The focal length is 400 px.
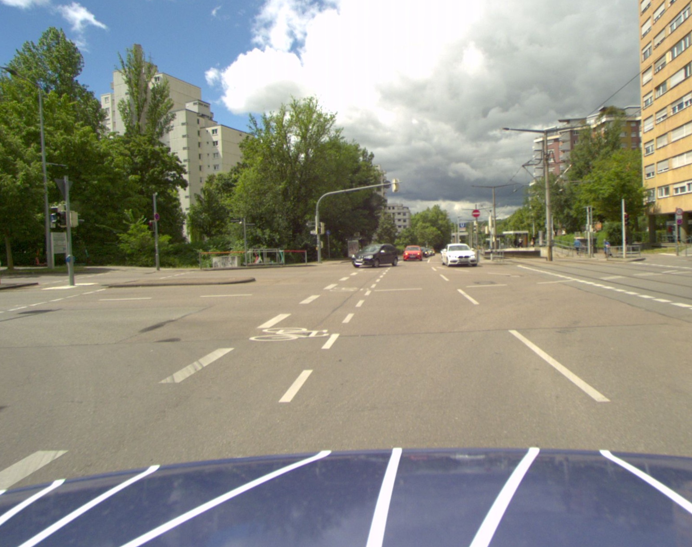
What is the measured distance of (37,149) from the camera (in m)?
28.9

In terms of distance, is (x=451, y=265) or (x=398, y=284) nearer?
(x=398, y=284)

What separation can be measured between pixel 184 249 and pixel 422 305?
39936 millimetres

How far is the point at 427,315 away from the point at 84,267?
22.9m

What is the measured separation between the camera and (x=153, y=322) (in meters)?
10.2

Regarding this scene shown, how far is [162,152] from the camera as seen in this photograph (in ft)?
131

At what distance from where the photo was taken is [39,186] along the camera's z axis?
23410 millimetres

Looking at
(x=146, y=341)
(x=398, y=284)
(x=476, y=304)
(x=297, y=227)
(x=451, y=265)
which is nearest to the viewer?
(x=146, y=341)

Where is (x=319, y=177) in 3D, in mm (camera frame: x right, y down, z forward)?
(-2154, -8972, 37650)

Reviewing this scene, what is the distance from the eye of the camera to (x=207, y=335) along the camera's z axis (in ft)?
27.0

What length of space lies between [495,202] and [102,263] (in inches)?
1771

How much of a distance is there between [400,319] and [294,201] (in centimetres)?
3329

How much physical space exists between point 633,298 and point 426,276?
30.4 ft

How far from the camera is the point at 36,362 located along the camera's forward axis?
23.2ft

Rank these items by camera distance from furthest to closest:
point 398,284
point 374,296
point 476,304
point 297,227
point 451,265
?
1. point 297,227
2. point 451,265
3. point 398,284
4. point 374,296
5. point 476,304

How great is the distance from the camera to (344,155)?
42.2 m

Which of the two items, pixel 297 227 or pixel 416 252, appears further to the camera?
pixel 297 227

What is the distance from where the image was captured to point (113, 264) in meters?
29.7

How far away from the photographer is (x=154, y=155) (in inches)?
1654

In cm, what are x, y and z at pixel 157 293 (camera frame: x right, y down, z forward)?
(-627, 64, 1491)

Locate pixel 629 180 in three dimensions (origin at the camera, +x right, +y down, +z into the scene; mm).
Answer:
(31864, -10370, 40851)

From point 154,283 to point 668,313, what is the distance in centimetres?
1706

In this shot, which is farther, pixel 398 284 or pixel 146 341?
pixel 398 284
